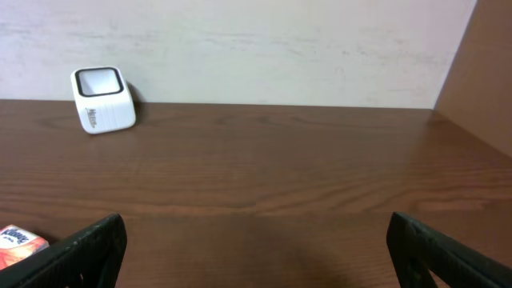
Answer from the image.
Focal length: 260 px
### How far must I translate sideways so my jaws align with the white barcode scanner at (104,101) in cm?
Left by 25.9 centimetres

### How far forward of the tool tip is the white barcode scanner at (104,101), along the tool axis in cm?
35.9 centimetres

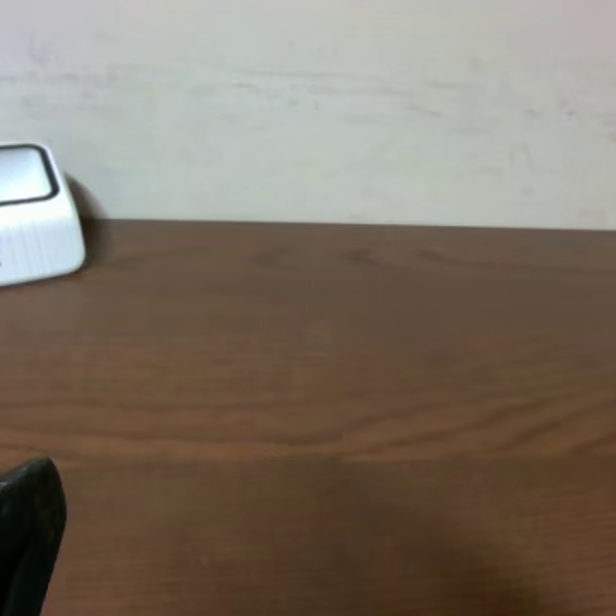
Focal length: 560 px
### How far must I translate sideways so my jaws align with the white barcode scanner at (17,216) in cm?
Left by 25.9 centimetres

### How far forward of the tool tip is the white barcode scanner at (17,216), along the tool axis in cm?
35.8 centimetres

